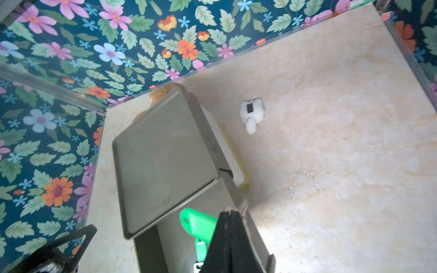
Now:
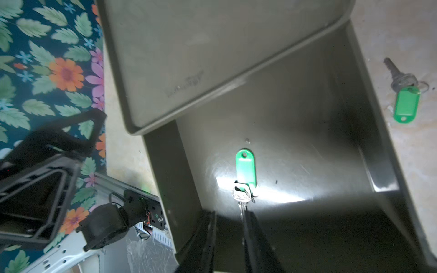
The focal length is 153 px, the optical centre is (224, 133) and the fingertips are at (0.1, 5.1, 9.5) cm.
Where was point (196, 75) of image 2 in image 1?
[167, 199]
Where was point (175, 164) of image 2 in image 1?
[155, 258]
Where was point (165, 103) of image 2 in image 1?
[150, 216]
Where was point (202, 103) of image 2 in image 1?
[170, 213]
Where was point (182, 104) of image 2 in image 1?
[160, 215]
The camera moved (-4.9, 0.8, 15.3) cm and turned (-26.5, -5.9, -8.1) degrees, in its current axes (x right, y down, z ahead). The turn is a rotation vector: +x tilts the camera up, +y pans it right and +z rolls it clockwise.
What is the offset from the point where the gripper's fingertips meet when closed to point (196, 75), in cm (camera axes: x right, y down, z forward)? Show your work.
Same point in image 1: (167, 199)
Lens distortion: small, but non-square pixels can throw off triangulation
Estimated depth ≈ 12.0 cm
Right of the camera ≈ -2.2 cm
Down from the camera ≈ -4.2 cm
Offset = (right, down, depth) - fingertips = (-2.2, -4.2, 12.0) - (0.1, 5.1, 9.5) = (-2.3, -9.3, 2.5) cm
If I closed now, would that point be between the fingertips? no
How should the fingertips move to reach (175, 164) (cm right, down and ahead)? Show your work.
Same point in image 1: (155, 258)
Lens distortion: small
With the camera's turn undone = (155, 258) rotated by (26.5, 5.9, 8.1) degrees = (176, 159)
Parallax in y = 159 - 164 = -5 px, too small to triangulate
Estimated depth ≈ 18.9 cm
Right of the camera ≈ -6.1 cm
Down from the camera ≈ 3.6 cm
Offset = (right, down, depth) - fingertips = (-6.1, 3.6, 18.9) - (0.1, 5.1, 9.5) = (-6.2, -1.5, 9.4) cm
If I closed now, would that point be between the fingertips? no
